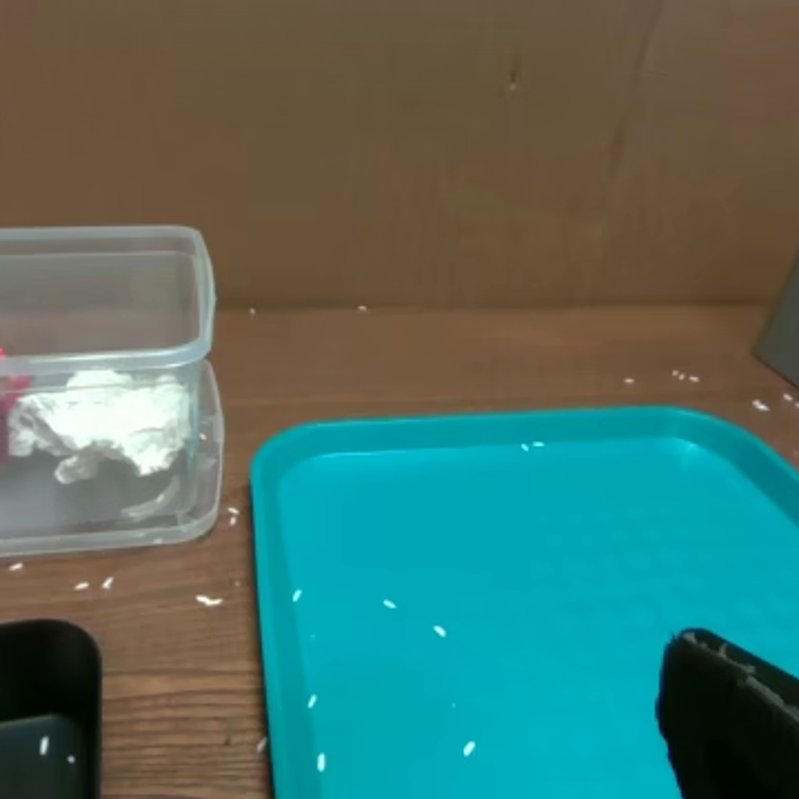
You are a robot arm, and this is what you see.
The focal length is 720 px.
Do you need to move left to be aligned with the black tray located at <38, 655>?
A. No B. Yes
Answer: B
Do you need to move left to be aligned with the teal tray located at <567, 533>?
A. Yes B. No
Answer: B
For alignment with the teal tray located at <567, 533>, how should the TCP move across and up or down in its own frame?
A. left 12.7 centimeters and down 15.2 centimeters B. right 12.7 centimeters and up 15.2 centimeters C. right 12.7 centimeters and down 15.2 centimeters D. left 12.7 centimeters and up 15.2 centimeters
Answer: C
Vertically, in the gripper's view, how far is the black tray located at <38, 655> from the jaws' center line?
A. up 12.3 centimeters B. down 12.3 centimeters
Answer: B
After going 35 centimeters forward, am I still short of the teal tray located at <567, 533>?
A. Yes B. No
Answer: B
